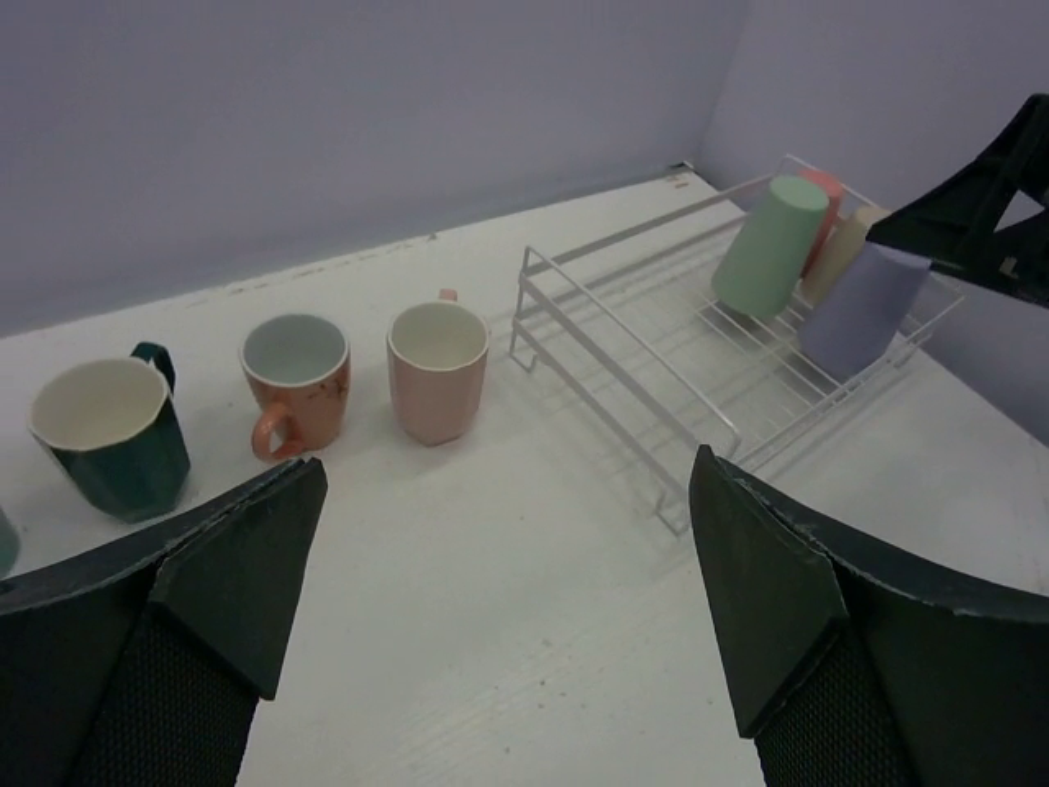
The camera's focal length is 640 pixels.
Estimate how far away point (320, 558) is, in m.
0.490
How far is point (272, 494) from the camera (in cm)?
12.1
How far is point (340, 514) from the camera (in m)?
0.518
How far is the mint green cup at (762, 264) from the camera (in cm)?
62.7
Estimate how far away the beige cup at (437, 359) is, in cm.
55.2
